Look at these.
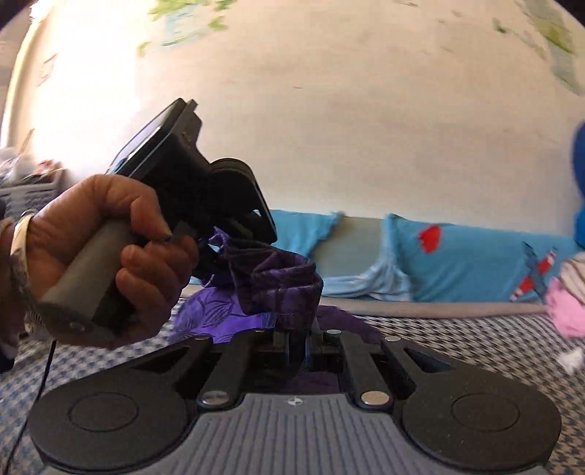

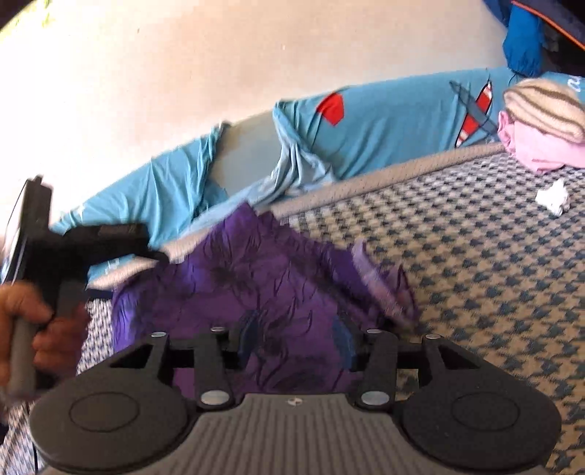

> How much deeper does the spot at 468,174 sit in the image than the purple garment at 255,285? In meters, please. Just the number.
0.097
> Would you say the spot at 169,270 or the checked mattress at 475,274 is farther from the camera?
spot at 169,270
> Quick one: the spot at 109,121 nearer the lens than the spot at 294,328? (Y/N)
N
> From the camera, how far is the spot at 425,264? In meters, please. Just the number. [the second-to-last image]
0.484
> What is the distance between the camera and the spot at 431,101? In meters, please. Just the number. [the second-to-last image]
0.499
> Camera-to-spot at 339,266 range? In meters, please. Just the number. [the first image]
0.509
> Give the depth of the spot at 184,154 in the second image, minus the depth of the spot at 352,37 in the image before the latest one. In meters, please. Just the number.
-0.065
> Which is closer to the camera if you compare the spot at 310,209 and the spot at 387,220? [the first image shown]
spot at 387,220
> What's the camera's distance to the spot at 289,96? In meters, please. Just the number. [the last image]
0.460
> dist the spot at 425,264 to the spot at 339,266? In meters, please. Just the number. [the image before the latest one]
0.172
